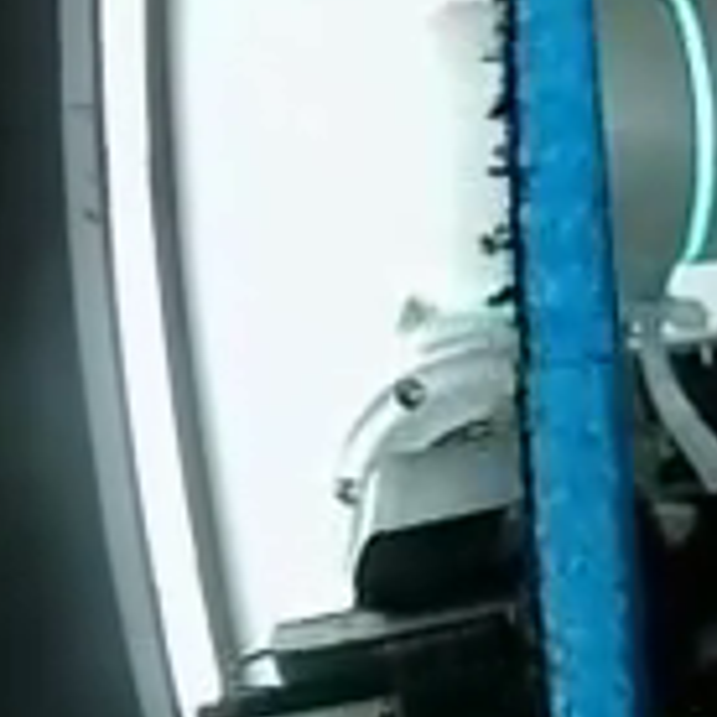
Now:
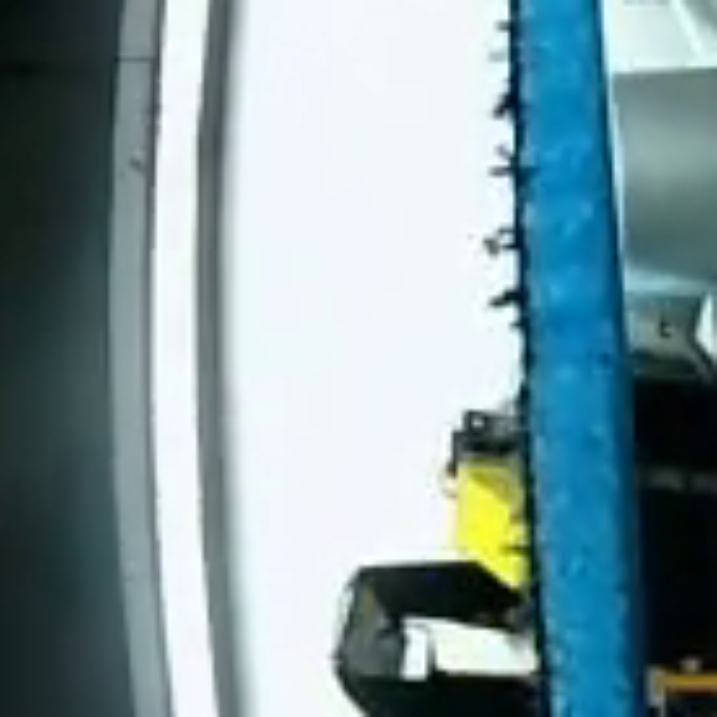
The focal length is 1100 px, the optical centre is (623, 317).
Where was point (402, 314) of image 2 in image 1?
[374, 335]
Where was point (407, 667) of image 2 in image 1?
hidden
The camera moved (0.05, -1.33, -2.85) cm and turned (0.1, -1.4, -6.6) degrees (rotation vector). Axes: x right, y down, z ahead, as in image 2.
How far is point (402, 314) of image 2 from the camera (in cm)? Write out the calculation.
Match in image 1: (374, 335)
Lens distortion: small
Corrected for the turn = (374, 335) rotated by (-0.1, 1.4, 6.6) degrees = (402, 310)
Shift in y = 310 - 314 = -4 px, too small to triangulate
Depth ≈ 328.9 cm
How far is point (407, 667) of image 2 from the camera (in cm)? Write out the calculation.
Match in image 1: hidden, so can't triangulate
Depth ≈ 241.4 cm
